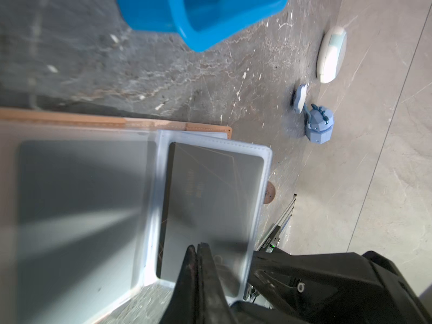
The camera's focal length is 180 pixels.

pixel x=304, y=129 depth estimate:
50.4 centimetres.
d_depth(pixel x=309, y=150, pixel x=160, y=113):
53.7 centimetres.
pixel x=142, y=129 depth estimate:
8.8 centimetres.
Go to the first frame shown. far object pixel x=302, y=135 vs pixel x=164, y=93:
Pixel x=302, y=135.
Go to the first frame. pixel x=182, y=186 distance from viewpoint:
10.4 centimetres.
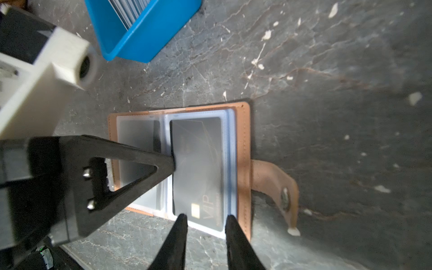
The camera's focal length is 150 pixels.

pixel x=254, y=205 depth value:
11.8 centimetres.
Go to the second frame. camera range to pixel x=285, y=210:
10.8 centimetres.
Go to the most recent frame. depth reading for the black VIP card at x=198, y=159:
12.9 centimetres.
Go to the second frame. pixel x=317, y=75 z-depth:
9.6 centimetres.
